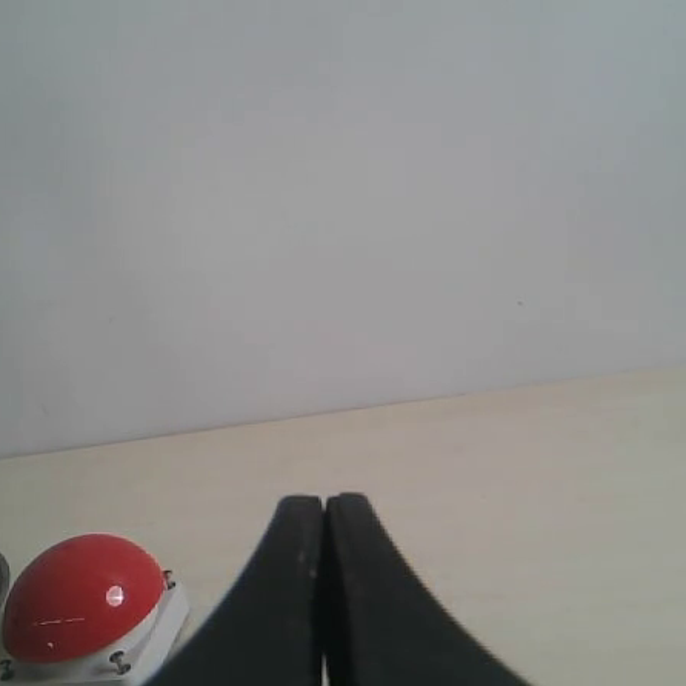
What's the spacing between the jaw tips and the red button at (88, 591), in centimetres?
33.1

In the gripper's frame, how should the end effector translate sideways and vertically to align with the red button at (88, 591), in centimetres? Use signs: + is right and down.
[-12.1, 19.6]

